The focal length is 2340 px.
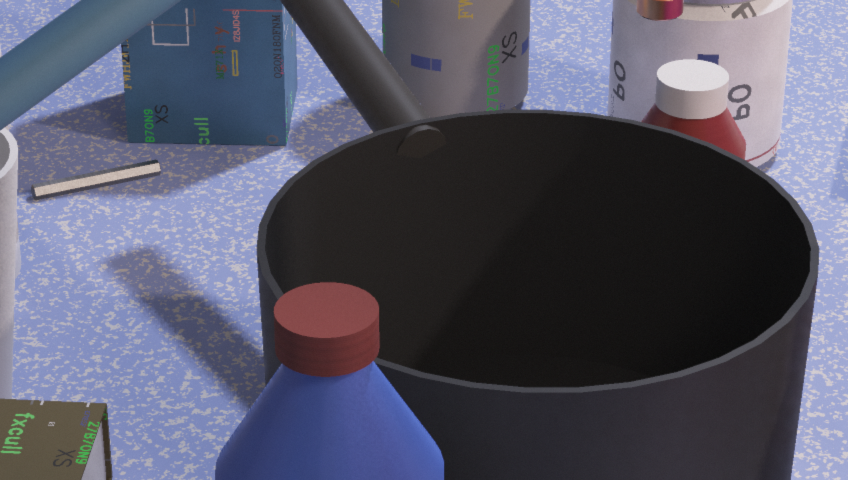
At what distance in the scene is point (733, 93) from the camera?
42.55 inches

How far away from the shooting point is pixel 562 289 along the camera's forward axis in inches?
37.56

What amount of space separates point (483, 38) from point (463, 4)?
0.84 inches

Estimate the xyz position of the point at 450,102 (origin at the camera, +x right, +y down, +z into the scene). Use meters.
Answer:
(0.013, -0.067, 1.146)

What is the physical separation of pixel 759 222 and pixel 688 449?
13.6cm

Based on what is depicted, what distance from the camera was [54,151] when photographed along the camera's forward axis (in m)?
1.13

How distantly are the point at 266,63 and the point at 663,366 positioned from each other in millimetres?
275

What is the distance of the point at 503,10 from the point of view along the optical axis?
3.705 ft

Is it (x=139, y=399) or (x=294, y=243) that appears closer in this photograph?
(x=294, y=243)

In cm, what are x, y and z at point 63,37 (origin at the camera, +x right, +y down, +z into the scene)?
(-6.0, -3.4, 39.1)

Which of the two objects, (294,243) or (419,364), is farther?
(419,364)

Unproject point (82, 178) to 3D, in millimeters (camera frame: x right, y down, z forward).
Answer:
(-160, -29, 1096)

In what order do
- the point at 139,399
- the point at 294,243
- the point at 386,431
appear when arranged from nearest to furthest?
the point at 386,431 < the point at 294,243 < the point at 139,399

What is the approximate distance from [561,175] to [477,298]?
0.213ft

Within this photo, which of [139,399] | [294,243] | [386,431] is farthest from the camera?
[139,399]

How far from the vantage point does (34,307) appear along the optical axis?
100.9 cm

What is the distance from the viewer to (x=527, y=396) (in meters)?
0.75

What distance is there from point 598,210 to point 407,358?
3.95 inches

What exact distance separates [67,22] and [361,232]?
1.719 ft

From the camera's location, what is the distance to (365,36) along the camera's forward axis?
0.95 metres

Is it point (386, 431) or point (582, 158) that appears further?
point (582, 158)

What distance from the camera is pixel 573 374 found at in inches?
37.72

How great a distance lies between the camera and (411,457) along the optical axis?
26.65 inches
